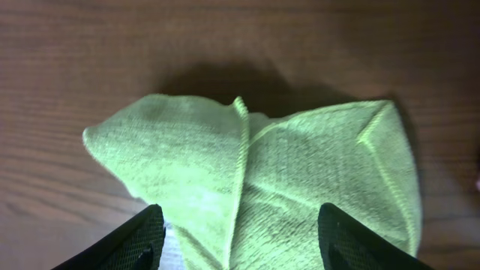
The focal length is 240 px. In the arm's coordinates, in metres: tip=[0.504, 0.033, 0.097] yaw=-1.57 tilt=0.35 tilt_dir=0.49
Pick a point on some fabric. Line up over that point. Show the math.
Fabric: at (241, 171)
Spot straight below the gripper: (256, 172)
Error right in the picture ≈ -0.006 m
Error up in the picture ≈ 0.008 m
Picture right, in the arm's axes = (cos(yaw), sin(yaw)) = (cos(-1.57), sin(-1.57)) = (0.001, -1.000)
Picture up, in the arm's axes = (-sin(yaw), cos(yaw)) = (1.000, 0.001)
Move = error right × picture right + error up × picture up = -0.006 × (0.001, -1.000) + 0.008 × (1.000, 0.001) = (0.008, 0.006) m
New position = tip + move = (0.504, 0.033) + (0.008, 0.006) = (0.512, 0.039) m
Length of the move = √(0.008² + 0.006²) = 0.010 m
Lined up before moving (within 0.02 m)? 0.010 < 0.02, so yes
